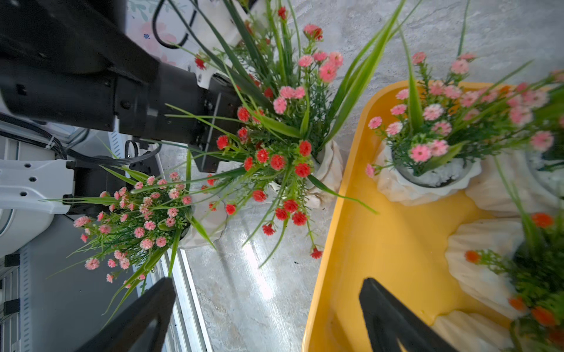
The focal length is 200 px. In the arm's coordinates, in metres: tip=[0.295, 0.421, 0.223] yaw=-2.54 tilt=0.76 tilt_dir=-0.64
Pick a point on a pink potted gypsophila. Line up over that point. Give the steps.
Pink potted gypsophila: pixel (457, 125)
Spot straight below the gripper: (313, 249)
Offset right in the picture ≈ 0.113 m
Offset up in the picture ≈ 0.090 m
Picture right, in the arm's axes = (cos(yaw), sin(yaw)) = (cos(-2.54), sin(-2.54)) = (-0.824, -0.566)
Picture up, in the arm's axes = (-sin(yaw), cos(yaw)) = (0.566, -0.824)
Move = offset right × picture right + offset up × picture up = 0.113 × (-0.824, -0.566) + 0.090 × (0.566, -0.824) = (-0.042, -0.138) m
New position = tip + move = (0.295, 0.421) + (-0.042, -0.138) = (0.253, 0.283) m
Distance to move = √((-0.042)² + (-0.138)²) = 0.144 m
Already lined up (within 0.02 m)? 0.144 ≥ 0.02, so no
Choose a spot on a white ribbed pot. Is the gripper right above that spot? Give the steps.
White ribbed pot: pixel (396, 187)
Spot straight below the gripper: (313, 249)
Offset right in the picture ≈ 0.102 m
Offset up in the picture ≈ 0.072 m
Picture right, in the arm's axes = (cos(yaw), sin(yaw)) = (cos(-2.54), sin(-2.54)) = (-0.824, -0.566)
Picture up, in the arm's axes = (-sin(yaw), cos(yaw)) = (0.566, -0.824)
Move = offset right × picture right + offset up × picture up = 0.102 × (-0.824, -0.566) + 0.072 × (0.566, -0.824) = (-0.043, -0.117) m
New position = tip + move = (0.295, 0.421) + (-0.043, -0.117) = (0.252, 0.304) m
Distance to move = √((-0.043)² + (-0.117)²) = 0.125 m
Lined up (within 0.02 m)? 0.125 ≥ 0.02, so no
